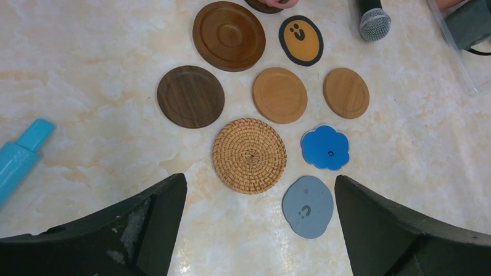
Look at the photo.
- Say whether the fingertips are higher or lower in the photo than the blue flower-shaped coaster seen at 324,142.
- Lower
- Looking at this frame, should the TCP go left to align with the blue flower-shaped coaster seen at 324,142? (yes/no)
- No
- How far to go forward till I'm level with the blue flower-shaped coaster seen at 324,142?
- 19.9 centimetres
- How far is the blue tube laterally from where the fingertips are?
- Left 24.6 centimetres
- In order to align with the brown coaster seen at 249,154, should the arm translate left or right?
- Left
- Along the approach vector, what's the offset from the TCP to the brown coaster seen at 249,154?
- 15.4 centimetres
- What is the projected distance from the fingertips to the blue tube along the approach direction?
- 8.4 centimetres
